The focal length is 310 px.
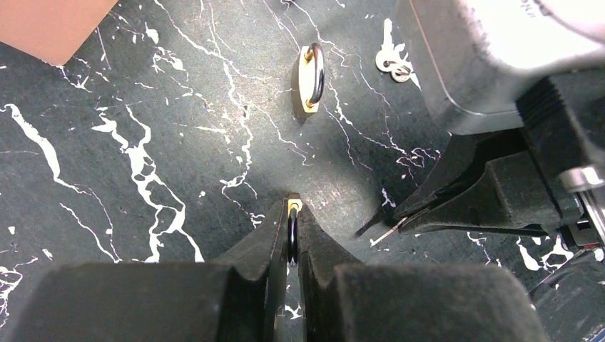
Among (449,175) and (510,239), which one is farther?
(510,239)

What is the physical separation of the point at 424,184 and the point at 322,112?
0.08m

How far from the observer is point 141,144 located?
0.620 feet

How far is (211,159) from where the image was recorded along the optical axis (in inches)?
7.72

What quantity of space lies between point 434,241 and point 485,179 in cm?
12.0

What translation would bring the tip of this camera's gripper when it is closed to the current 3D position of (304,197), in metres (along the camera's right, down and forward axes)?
(0.007, -0.002, 0.058)

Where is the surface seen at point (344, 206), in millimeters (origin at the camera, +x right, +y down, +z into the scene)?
(32, 23, 211)

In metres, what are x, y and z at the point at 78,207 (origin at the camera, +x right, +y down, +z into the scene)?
(-0.133, 0.021, 0.186)

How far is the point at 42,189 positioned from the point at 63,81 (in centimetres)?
6.6

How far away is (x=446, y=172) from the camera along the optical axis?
147 millimetres

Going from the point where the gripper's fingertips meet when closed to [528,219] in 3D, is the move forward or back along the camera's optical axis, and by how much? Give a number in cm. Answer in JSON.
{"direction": "back", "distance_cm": 5.7}

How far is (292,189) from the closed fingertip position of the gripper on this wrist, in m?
0.06

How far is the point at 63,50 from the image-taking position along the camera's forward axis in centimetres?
17.1

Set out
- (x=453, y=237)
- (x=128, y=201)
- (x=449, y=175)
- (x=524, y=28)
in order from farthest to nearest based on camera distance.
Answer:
(x=453, y=237) > (x=128, y=201) > (x=449, y=175) > (x=524, y=28)

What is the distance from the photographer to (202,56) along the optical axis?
19.1cm

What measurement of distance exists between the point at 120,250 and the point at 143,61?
4.63 inches

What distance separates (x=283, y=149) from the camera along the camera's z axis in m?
0.20

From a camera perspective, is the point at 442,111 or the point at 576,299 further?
the point at 576,299

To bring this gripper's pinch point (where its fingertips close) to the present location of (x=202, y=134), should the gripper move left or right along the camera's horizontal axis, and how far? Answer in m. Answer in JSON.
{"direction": "left", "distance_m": 0.057}

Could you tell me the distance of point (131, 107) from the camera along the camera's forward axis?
0.19 m

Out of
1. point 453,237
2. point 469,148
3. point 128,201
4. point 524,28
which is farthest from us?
point 453,237

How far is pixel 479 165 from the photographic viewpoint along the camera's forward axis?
0.409 feet

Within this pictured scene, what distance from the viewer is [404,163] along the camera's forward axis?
21.6 centimetres

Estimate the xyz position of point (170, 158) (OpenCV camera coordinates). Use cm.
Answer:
(-7.9, -1.0, 19.2)

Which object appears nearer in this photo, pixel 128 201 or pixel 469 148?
pixel 469 148

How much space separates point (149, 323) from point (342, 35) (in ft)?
0.69

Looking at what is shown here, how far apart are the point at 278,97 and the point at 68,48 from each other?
4.85 inches
